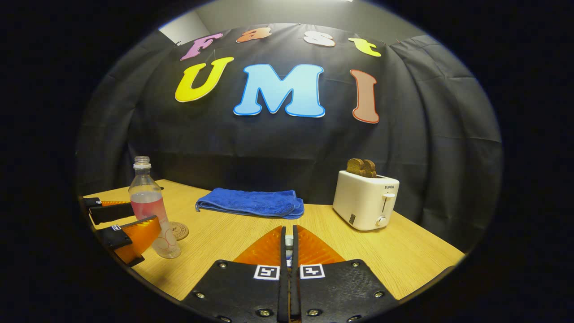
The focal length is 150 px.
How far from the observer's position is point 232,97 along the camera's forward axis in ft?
1.628

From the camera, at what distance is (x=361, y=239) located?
0.918 feet

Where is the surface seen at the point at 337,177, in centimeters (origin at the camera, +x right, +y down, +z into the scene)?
(19.5, 5.5, 53.8)

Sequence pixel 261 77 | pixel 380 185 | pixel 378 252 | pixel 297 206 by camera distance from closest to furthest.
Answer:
pixel 378 252 → pixel 380 185 → pixel 297 206 → pixel 261 77

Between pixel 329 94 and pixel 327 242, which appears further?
pixel 329 94

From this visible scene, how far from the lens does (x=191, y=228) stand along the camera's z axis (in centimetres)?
26.2

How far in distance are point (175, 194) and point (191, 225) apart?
279 mm

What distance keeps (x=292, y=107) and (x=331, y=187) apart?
1.265 feet

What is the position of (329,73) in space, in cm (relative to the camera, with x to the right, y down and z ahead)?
(18.7, -46.4, 49.4)

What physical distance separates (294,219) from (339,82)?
63.5cm

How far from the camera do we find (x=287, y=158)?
0.527 metres

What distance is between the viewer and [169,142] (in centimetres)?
50.4

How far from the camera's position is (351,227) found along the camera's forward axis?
1.149 ft

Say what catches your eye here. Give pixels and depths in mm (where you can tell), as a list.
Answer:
- toaster [366,199]: 311 mm
- water bottle [150,211]
- tabletop [404,255]
- coaster [179,230]: 223 mm
- blue towel [251,202]: 433 mm

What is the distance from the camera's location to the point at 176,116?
48.4cm

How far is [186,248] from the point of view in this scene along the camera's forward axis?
182 mm

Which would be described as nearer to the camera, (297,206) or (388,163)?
(297,206)

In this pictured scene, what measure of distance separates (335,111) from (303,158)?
0.249 metres
